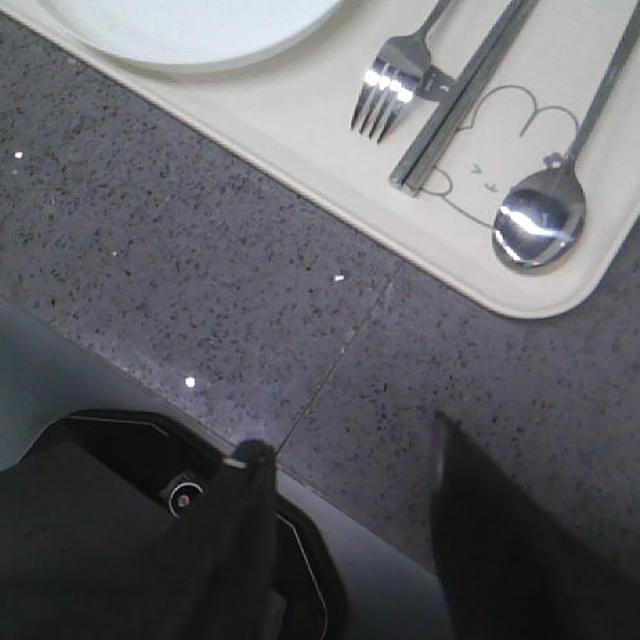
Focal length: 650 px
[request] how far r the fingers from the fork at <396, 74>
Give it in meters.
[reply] ~0.243 m
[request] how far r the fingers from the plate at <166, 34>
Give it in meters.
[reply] ~0.277 m
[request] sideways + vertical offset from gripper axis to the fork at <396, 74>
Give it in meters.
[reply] right by 0.020 m, up by 0.064 m
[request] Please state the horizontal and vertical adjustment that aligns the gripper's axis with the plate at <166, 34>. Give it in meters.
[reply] left by 0.091 m, up by 0.081 m
